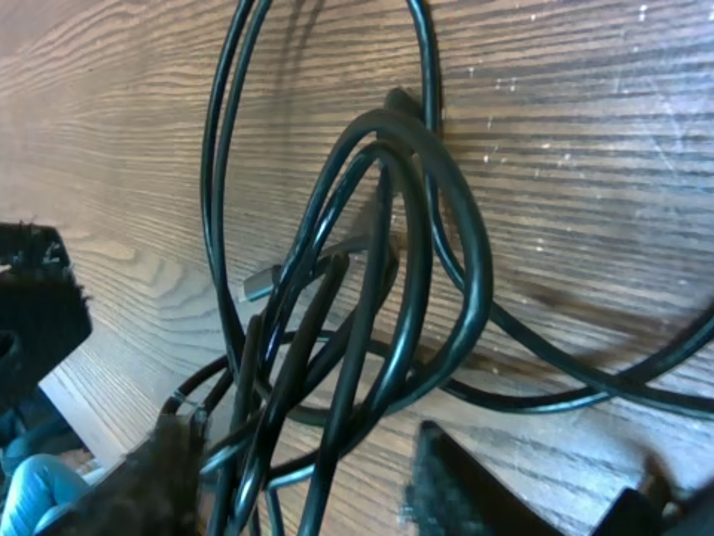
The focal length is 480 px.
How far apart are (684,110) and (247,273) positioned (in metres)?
0.182

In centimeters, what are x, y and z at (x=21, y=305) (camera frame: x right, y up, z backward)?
(-6.9, -0.8, -9.3)

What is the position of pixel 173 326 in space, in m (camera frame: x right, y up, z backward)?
(-0.121, -0.038, -0.307)

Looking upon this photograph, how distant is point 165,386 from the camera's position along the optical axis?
33.6cm

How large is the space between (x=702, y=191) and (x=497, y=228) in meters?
0.048

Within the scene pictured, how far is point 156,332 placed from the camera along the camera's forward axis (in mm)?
329

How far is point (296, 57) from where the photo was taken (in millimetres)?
187

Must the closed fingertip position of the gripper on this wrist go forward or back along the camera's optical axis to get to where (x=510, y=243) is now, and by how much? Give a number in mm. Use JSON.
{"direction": "forward", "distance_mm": 49}

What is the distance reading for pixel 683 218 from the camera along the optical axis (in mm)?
116

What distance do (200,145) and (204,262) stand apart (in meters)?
0.064

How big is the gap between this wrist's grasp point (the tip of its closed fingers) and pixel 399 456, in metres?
0.106

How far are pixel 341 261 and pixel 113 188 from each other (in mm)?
250

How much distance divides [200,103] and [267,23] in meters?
0.064

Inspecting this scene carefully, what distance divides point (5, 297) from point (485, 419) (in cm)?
13.9

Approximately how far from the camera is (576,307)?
0.135 m

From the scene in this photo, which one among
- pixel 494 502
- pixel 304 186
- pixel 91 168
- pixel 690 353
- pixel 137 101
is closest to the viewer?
pixel 494 502

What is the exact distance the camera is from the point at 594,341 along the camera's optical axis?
134mm

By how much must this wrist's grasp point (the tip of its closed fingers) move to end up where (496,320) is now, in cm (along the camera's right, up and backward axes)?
(5.0, 1.9, -5.2)

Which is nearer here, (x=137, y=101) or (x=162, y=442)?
(x=162, y=442)

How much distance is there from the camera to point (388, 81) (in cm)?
16.1

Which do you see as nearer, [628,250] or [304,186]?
[628,250]

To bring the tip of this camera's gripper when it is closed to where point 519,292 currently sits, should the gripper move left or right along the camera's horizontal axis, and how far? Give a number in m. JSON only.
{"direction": "right", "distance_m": 0.056}

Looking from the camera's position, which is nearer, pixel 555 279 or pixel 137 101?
pixel 555 279

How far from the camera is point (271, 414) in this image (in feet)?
0.357

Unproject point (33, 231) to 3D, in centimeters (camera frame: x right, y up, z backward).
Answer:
(-9.0, 1.0, -12.6)

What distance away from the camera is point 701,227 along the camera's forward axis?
114mm

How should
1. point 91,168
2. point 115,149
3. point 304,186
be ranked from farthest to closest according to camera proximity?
1. point 91,168
2. point 115,149
3. point 304,186
